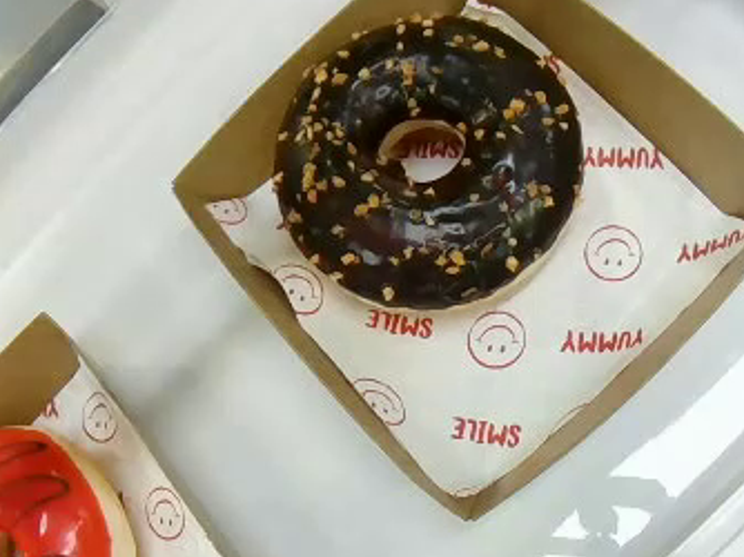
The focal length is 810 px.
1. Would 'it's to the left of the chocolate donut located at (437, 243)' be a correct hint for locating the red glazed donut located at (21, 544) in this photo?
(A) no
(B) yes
B
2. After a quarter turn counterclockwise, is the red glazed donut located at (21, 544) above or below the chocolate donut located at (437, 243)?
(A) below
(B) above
A
